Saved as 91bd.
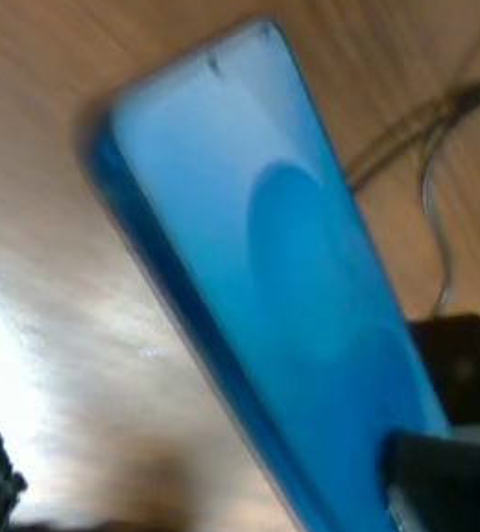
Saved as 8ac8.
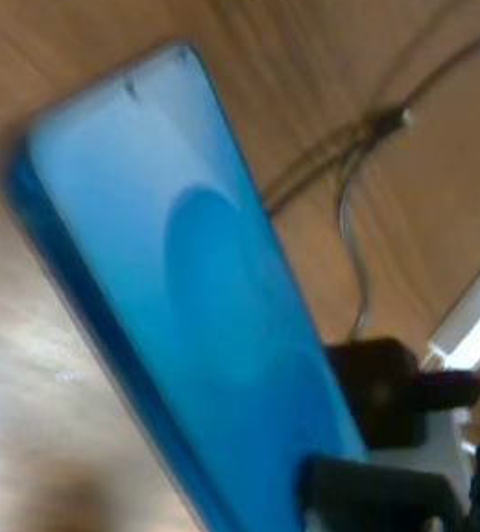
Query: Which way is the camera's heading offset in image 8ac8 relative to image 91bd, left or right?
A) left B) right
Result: B) right
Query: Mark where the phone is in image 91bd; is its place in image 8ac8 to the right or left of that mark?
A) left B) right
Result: A) left
